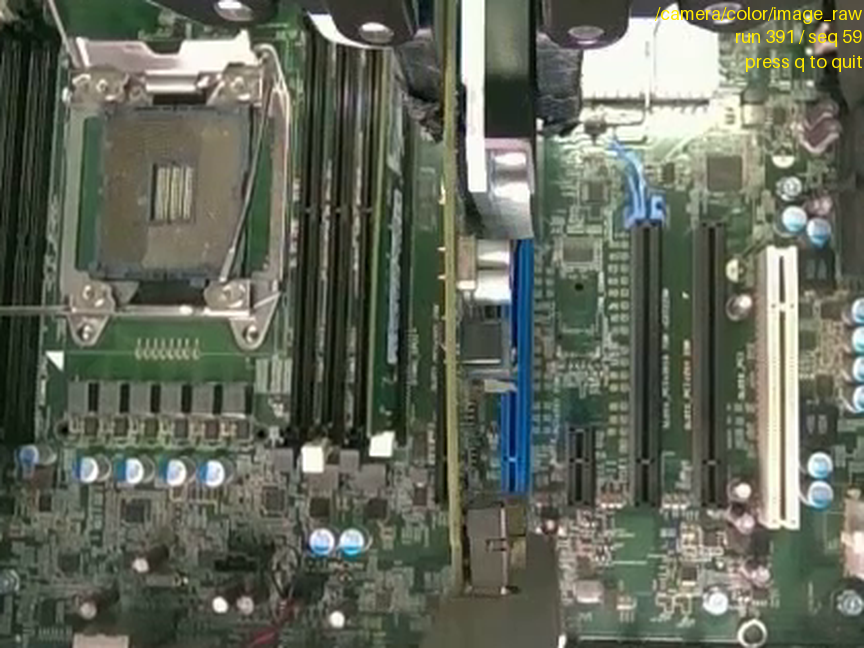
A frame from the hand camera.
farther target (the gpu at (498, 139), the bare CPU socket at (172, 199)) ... bare CPU socket
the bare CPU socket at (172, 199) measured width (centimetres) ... 4.8
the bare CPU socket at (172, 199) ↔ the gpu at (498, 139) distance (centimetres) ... 17.9
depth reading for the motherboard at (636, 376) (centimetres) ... 25.9
